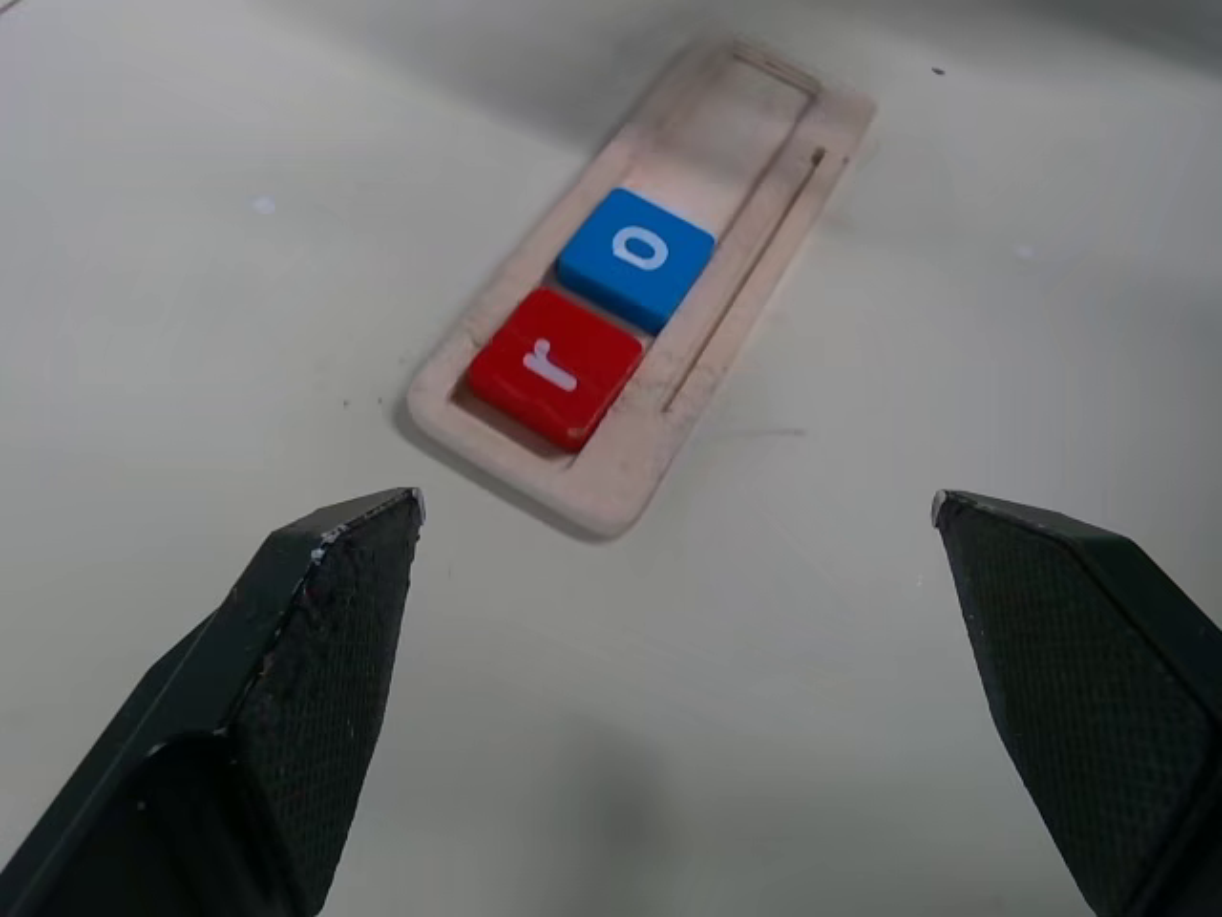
### So which is further, the red block at 558,362 or the wooden tray at 739,142?
The wooden tray is the farther one.

### What's the 3D distance the wooden tray at 739,142 to the blue block at 634,258?
It comes to 0.058m.

### Wider than 0.018m? I mean the blue block at 634,258.
yep

### Does the red block at 558,362 stretch wider than 0.019m?
yep

### Could you tell me the width of the wooden tray at 739,142?
Best guess: 0.059m.

